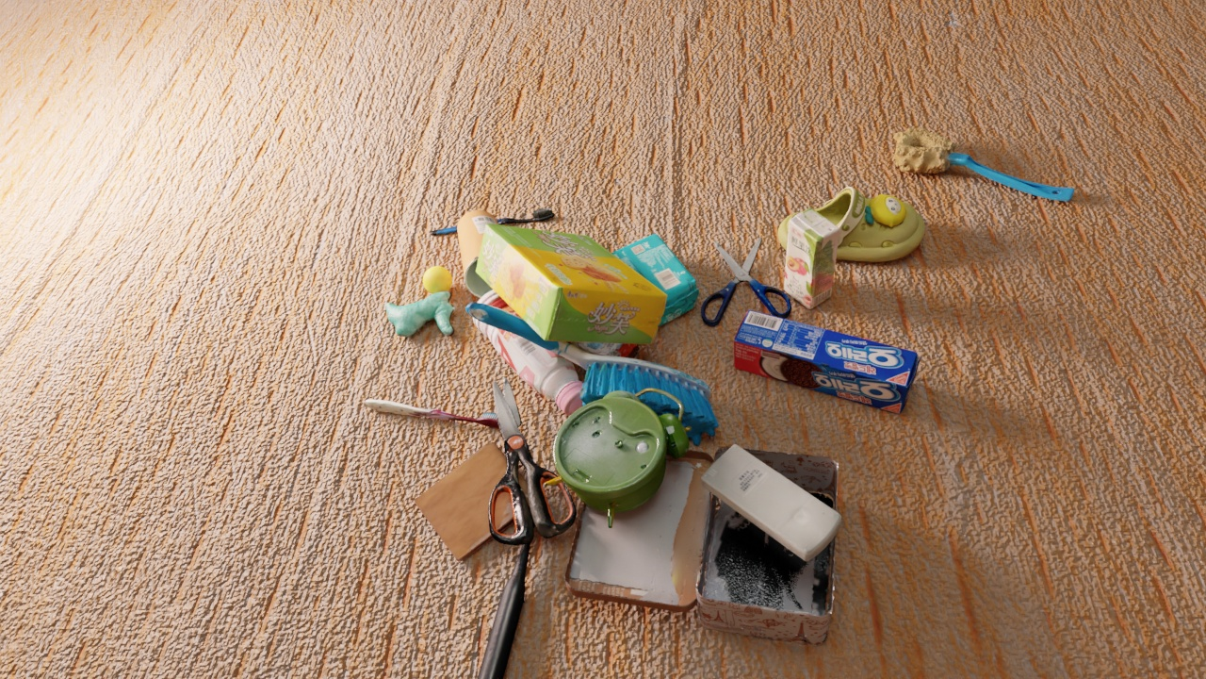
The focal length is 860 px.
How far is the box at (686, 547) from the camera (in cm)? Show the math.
Edge pixels: (570, 551), (834, 551)
Actual size across the line of sight ~ 26.9 cm
Apparent size = 834 - 570 = 264 px
Depth = focal length * actual size / apparent size = 860 * 26.9 / 264 = 87.6 cm
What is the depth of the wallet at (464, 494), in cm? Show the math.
Edge pixels: (425, 518), (505, 458)
Actual size across the line of sight ~ 11.3 cm
Apparent size = sqrt((505 - 425)**2 + (518 - 458)**2) = 100 px
Depth = focal length * actual size / apparent size = 860 * 11.3 / 100 = 97.2 cm
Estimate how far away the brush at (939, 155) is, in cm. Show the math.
Edge pixels: (893, 155), (1073, 188)
Actual size across the line of sight ~ 25.9 cm
Apparent size = sqrt((1073 - 893)**2 + (188 - 155)**2) = 183 px
Depth = focal length * actual size / apparent size = 860 * 25.9 / 183 = 121.7 cm
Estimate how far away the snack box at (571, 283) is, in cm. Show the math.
Edge pixels: (478, 274), (666, 300)
Actual size across the line of sight ~ 23.5 cm
Apparent size = sqrt((666 - 478)**2 + (300 - 274)**2) = 190 px
Depth = focal length * actual size / apparent size = 860 * 23.5 / 190 = 106.4 cm
